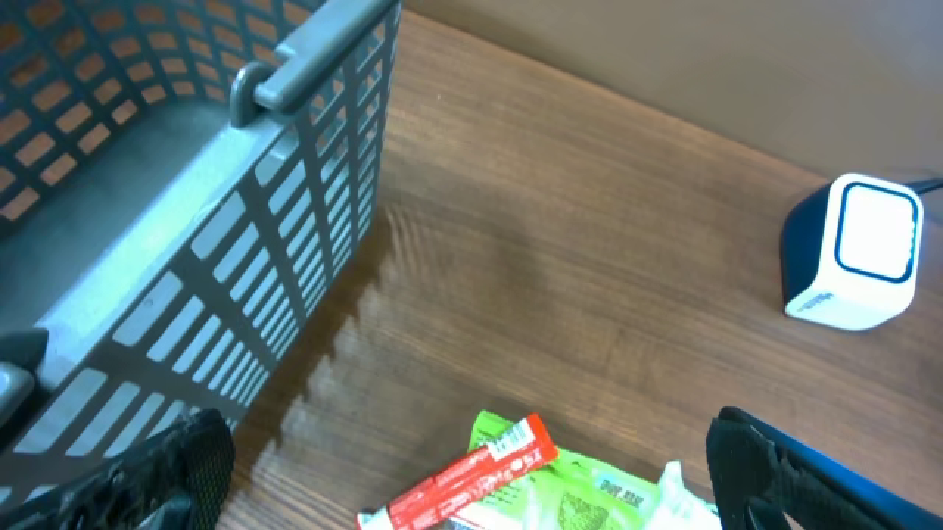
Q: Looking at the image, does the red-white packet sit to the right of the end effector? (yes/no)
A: Yes.
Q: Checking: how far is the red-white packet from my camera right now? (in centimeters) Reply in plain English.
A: Looks like 33.7 cm.
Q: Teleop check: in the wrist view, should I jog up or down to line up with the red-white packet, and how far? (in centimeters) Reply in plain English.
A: 19.5 cm down relative to the gripper axis.
